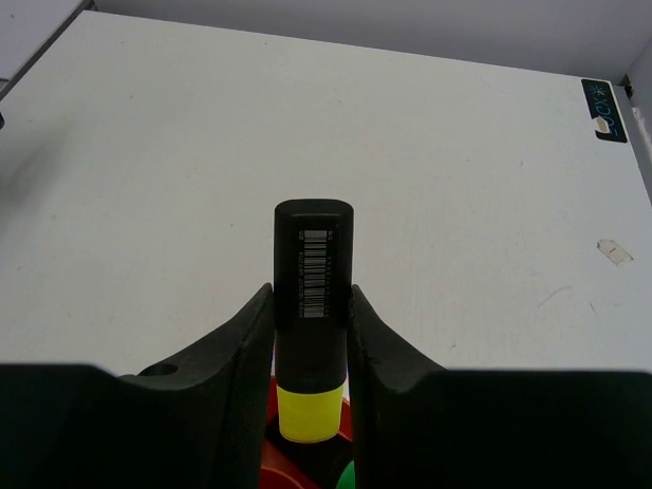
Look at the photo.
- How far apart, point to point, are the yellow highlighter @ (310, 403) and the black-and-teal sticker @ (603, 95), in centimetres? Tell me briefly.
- I'd say 55.4 centimeters.
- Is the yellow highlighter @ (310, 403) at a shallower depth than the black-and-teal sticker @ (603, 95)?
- yes
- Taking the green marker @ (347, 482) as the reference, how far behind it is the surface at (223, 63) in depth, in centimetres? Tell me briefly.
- Roughly 31.5 centimeters farther from the camera.
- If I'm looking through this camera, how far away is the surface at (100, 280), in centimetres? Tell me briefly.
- Roughly 34.4 centimeters from the viewpoint.
